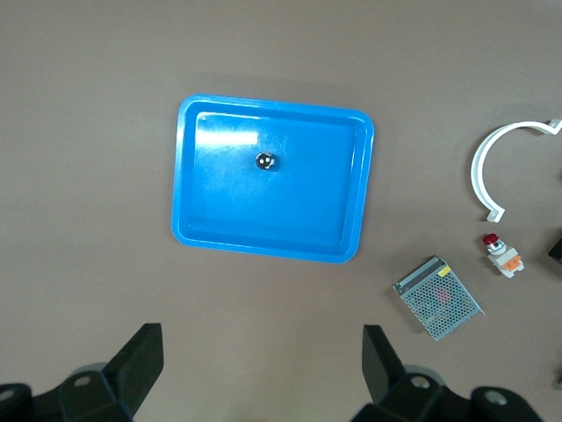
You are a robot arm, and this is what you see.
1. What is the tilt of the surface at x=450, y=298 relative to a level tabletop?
4°
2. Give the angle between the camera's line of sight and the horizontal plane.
82°
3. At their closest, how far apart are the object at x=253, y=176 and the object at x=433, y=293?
10.0 cm
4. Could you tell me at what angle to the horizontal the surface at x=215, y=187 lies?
0°
